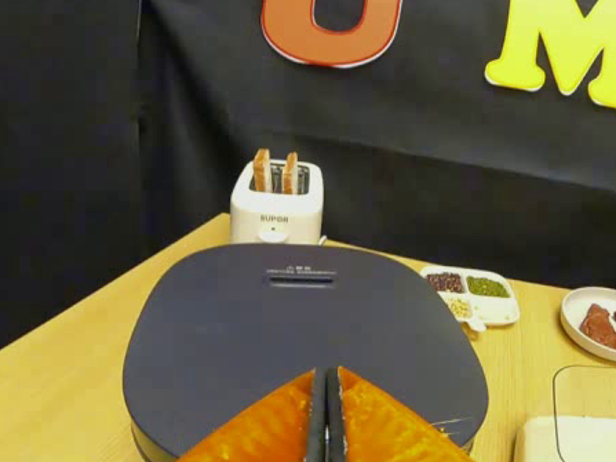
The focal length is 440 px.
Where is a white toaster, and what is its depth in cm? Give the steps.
Pixel: (277, 203)
Edges: (232, 195), (323, 197)
Size in pixels = √((323 − 232)² + (197 − 195)²) = 91 px
Real size ≈ 11.9 cm
Depth = focal length × real size ÷ size in pixels = 440 × 11.9 ÷ 91 = 57.5 cm
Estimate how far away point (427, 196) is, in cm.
80.3
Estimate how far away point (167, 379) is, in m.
0.178
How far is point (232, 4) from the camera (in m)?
0.786
